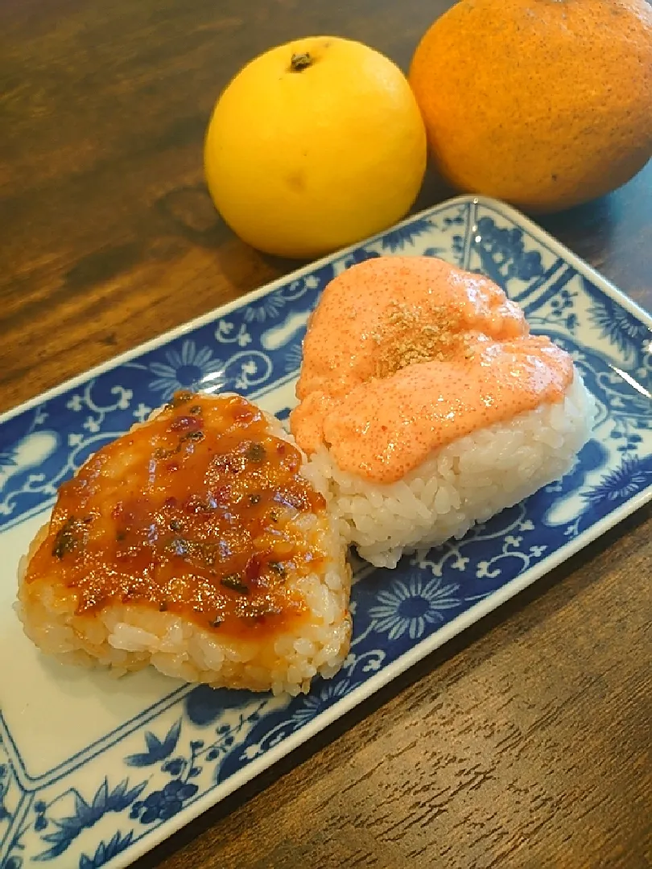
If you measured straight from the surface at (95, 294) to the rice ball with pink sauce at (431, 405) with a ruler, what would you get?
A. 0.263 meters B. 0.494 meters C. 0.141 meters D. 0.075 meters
C.
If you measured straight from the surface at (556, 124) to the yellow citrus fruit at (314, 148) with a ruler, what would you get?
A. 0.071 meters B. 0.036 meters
A.
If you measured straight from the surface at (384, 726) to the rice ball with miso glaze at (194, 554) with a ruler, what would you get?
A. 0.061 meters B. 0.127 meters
A.
